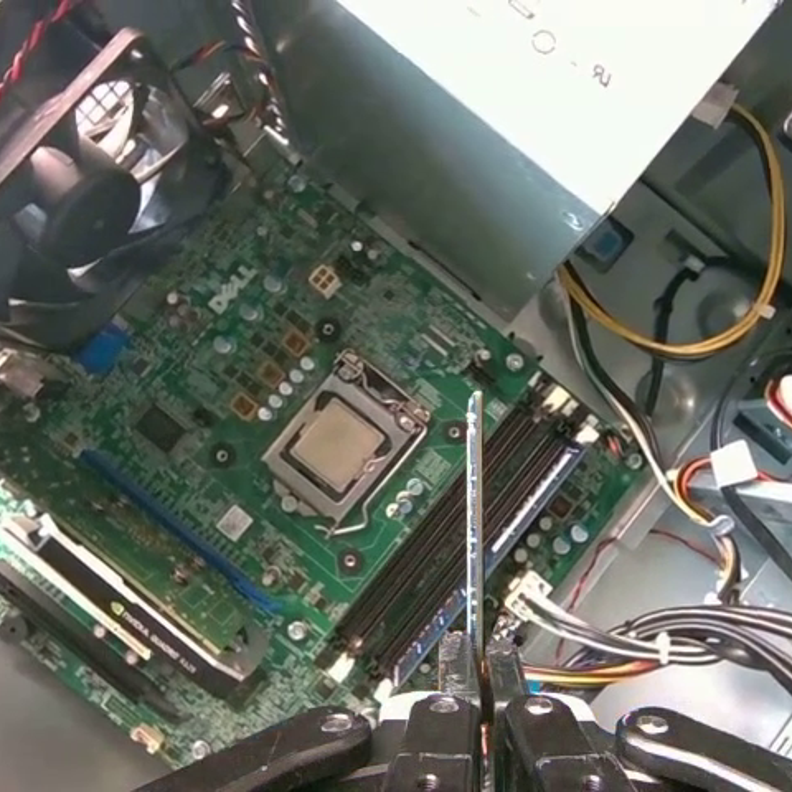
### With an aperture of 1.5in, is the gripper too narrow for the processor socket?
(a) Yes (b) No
(a) Yes

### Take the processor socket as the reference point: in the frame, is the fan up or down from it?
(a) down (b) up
(b) up

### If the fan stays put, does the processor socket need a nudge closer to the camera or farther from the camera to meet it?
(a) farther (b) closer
(b) closer

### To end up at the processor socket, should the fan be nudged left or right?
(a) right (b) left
(a) right

